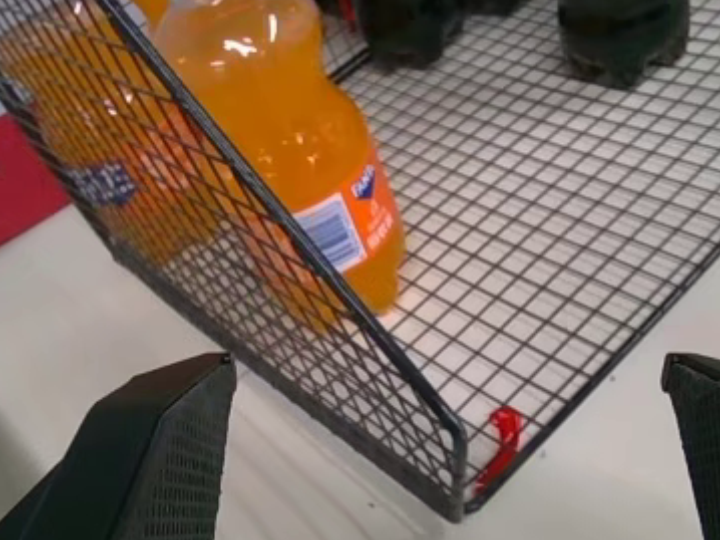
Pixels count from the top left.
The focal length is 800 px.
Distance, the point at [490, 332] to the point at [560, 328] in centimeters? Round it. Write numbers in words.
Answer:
Three centimetres
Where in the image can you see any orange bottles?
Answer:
[275, 129]
